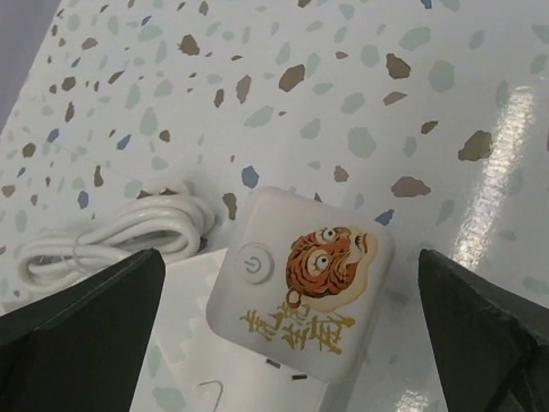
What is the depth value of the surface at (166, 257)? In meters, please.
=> ~0.284 m.
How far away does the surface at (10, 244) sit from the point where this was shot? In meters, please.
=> ~0.402 m.
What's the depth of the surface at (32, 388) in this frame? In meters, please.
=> ~0.082 m.
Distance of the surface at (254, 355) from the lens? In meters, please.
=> ~0.220 m.
